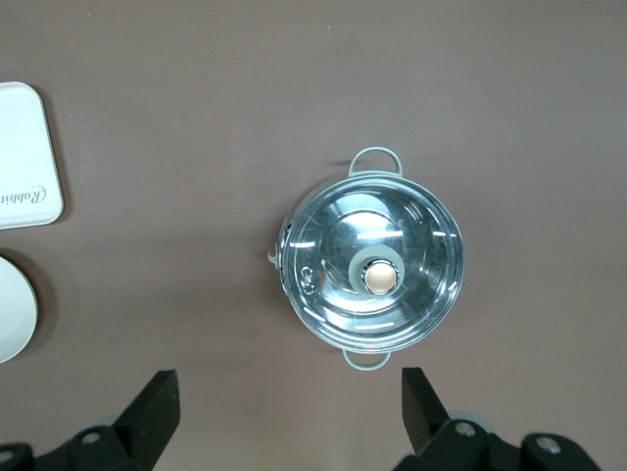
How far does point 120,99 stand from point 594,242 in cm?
80.5

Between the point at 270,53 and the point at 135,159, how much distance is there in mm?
271

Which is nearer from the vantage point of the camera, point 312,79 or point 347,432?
point 312,79

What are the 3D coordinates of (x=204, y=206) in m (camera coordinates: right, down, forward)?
(-0.181, -0.049, 0.615)

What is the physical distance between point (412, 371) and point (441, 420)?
27 millimetres

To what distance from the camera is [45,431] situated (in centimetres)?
66.9

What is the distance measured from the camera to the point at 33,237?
61.9cm

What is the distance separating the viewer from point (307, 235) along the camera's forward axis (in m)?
0.526

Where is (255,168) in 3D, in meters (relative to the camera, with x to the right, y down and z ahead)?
(-0.097, -0.110, 0.607)

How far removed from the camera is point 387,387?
66.3 centimetres

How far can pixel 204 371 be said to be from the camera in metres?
0.656

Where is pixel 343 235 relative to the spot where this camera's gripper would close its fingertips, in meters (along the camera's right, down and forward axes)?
(0.052, -0.061, 0.409)

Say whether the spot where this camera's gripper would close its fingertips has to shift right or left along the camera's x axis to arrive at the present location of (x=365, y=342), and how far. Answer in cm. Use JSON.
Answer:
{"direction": "right", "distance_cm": 8.1}

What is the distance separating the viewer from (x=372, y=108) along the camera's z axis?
59.5cm

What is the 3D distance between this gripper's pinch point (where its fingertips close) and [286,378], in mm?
531

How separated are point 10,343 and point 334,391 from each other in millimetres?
556

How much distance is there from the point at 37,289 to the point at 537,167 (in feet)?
2.797

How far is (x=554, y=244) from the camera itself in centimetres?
62.9

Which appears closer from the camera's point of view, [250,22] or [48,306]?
[250,22]

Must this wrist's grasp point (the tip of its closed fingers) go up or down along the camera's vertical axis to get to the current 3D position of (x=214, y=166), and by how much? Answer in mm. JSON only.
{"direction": "up", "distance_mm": 173}

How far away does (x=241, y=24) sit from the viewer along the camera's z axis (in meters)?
0.575

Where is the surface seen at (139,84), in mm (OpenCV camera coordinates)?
(-275, -237, 587)

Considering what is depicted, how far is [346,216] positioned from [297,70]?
24.0cm

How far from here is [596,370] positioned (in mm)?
662

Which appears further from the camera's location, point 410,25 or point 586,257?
point 586,257
